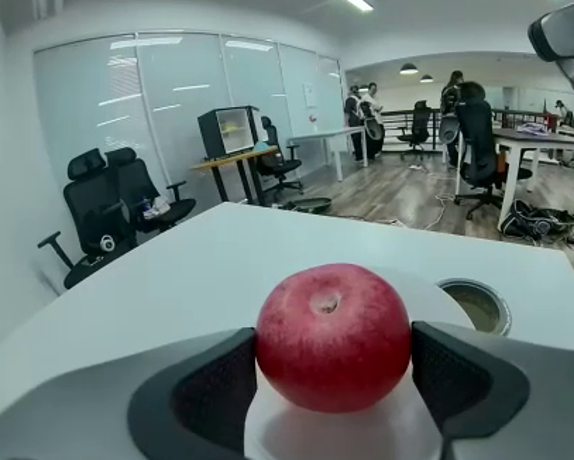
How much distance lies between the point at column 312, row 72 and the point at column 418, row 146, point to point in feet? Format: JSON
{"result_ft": 9.0}
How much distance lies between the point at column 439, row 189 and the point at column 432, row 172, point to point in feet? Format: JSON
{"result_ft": 2.5}
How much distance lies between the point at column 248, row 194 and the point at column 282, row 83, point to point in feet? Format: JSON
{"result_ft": 6.5}
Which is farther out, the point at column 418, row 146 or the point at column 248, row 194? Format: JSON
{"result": "point at column 418, row 146"}
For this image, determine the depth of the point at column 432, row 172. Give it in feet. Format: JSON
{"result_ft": 8.6}
